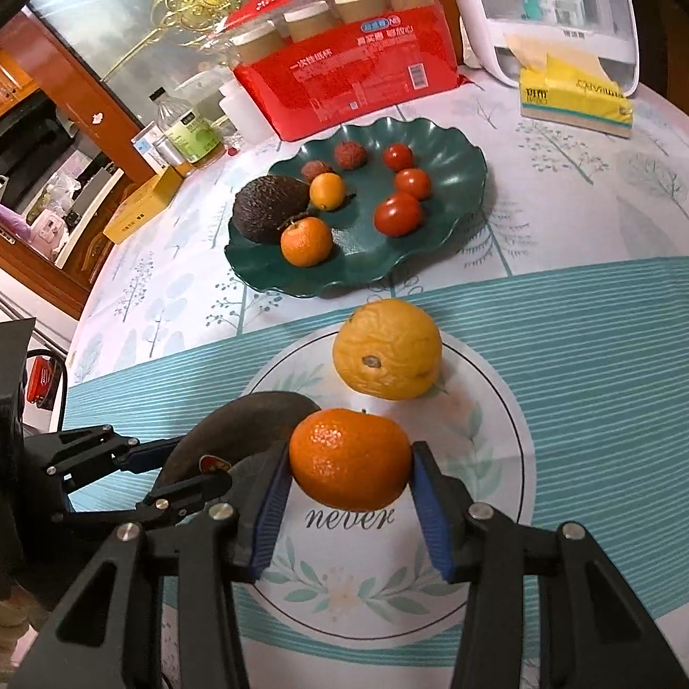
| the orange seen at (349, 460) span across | 0.044 m |
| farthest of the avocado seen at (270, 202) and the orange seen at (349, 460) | the avocado |
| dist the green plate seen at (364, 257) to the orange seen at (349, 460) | 0.166 m |
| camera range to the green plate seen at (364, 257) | 0.228 m |
